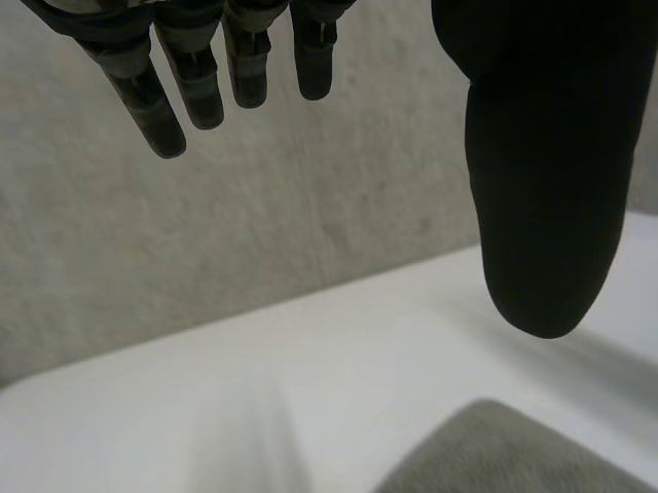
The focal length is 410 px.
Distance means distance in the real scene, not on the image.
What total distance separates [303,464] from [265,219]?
41.4 cm

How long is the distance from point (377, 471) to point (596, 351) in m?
0.295

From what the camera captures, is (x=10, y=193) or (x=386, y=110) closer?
(x=10, y=193)

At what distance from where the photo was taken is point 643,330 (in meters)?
0.487

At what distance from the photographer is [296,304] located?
0.720 metres

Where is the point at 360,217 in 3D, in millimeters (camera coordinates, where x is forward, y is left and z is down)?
(743, -56, -60)

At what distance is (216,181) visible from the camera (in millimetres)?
656

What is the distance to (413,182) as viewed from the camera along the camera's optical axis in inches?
29.78

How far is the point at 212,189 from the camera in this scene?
0.657 meters

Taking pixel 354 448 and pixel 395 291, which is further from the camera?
pixel 395 291

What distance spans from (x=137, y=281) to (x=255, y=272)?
0.632 feet

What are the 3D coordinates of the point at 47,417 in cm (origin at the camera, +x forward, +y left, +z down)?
(52.9, 37.3, 22.2)

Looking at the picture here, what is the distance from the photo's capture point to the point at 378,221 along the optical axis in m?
0.755

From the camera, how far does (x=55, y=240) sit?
0.611 metres

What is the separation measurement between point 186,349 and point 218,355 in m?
0.069

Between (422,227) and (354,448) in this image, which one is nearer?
(354,448)

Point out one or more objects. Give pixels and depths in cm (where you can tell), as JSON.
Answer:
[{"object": "towel", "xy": [515, 457]}, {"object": "table", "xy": [206, 412], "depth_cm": 48.0}]

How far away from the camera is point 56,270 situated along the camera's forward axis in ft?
2.037
